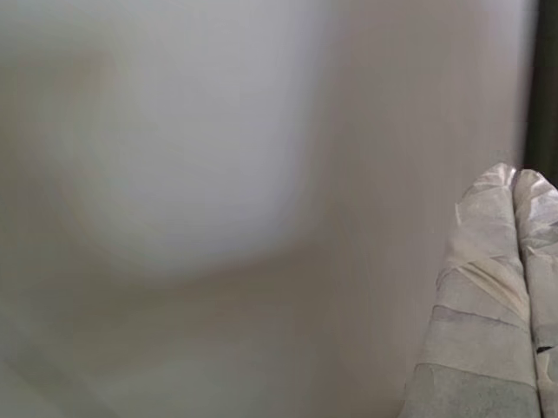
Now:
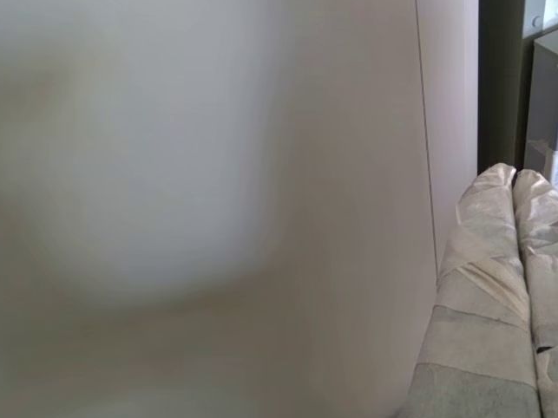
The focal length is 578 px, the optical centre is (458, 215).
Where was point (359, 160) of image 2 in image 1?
[404, 141]
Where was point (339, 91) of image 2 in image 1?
[391, 71]
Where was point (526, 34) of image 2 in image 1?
out of view
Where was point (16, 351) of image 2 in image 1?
[77, 300]
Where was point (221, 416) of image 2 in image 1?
[256, 382]
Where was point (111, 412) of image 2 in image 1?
[156, 368]
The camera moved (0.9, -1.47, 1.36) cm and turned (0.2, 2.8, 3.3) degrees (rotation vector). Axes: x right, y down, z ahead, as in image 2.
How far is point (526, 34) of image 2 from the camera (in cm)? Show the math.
Same point in image 1: out of view, so can't triangulate
Depth by eye ≈ 55.1 cm
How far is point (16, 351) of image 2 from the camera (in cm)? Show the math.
Same point in image 1: (77, 300)
Lens distortion: small
Corrected for the turn = (77, 300) rotated by (-0.2, -2.8, -3.3) degrees = (41, 328)
Parallax in x = 41 - 16 = 25 px
Pixels from centre = 41 - 458 = -417 px
Depth = (focal length * move right - pixels from centre * move ahead) / parallax = (578 * 0.9 - (-417) * 1.36) / 25 = (520.2 - (-567.12)) / 25 = 1087.32 / 25 = 43.5 cm
